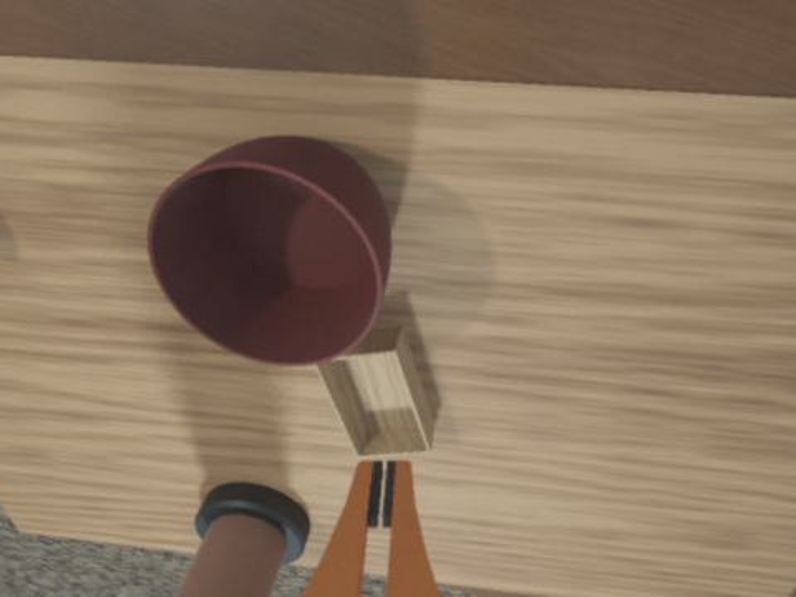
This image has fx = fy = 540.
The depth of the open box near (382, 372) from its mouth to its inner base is 21 millimetres.
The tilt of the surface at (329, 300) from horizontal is 76°.
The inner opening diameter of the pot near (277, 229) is 100 millimetres.
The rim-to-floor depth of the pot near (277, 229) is 57 millimetres.
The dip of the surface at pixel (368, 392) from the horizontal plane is 0°.
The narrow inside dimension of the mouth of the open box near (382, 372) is 47 millimetres.
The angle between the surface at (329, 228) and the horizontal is 0°.
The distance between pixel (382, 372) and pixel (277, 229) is 110 millimetres.
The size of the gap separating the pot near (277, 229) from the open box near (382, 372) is 27 millimetres.
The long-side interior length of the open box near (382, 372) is 81 millimetres.
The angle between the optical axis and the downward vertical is 36°.
